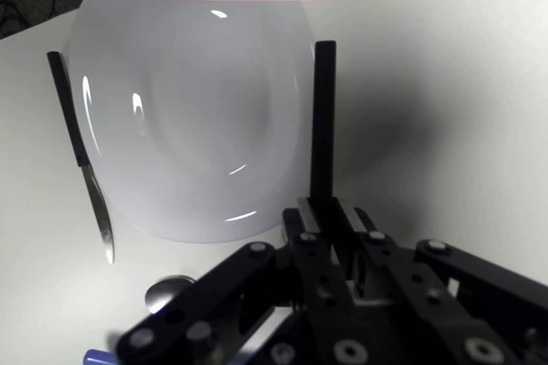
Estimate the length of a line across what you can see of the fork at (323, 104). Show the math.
Physical size ≈ 7.5 cm
Opposite edges: (320, 201), (325, 40)
Size in the image = sqrt((325 - 320)^2 + (201 - 40)^2) = 161 px
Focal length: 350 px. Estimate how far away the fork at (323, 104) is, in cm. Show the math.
Depth = focal length * physical size / size in the image = 350 * 7.5 / 161 = 16.3 cm
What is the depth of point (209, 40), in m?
0.269
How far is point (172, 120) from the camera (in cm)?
29.9
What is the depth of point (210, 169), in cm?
29.5
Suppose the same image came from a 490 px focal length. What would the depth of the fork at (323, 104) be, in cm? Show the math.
Depth = focal length * physical size / size in the image = 490 * 7.5 / 161 = 22.8 cm
